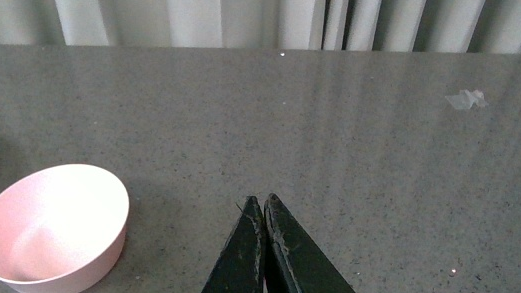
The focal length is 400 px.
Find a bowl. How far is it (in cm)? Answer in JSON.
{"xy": [48, 239], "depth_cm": 34.9}
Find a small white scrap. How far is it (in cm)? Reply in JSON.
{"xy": [466, 99], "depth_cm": 54.1}
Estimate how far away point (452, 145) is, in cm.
46.0
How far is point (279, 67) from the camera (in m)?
0.62
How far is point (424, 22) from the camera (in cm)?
64.6
